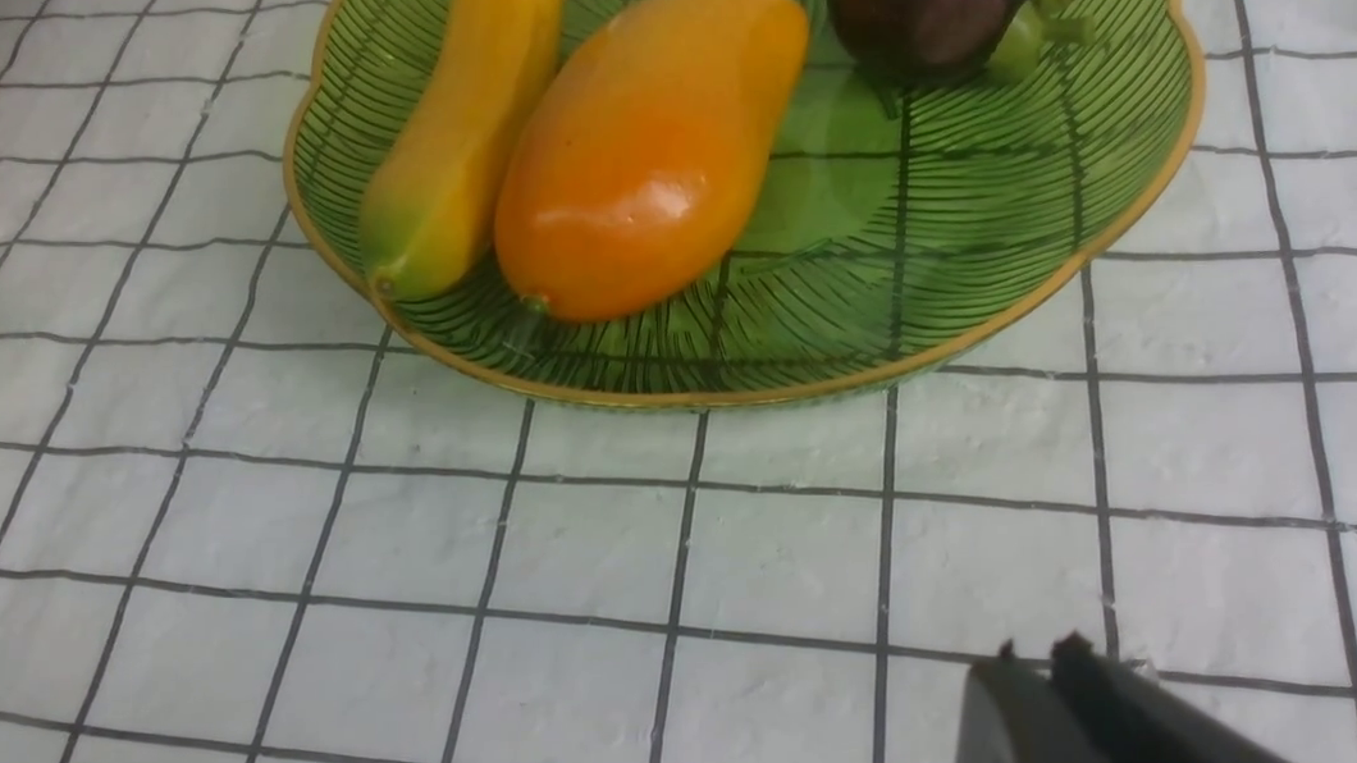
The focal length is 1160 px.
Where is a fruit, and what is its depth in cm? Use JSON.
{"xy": [639, 160], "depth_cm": 29.3}
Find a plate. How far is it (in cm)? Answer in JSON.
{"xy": [946, 192], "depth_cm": 33.1}
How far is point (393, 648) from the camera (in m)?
0.28
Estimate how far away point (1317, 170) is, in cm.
31.4
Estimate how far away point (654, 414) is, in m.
0.31
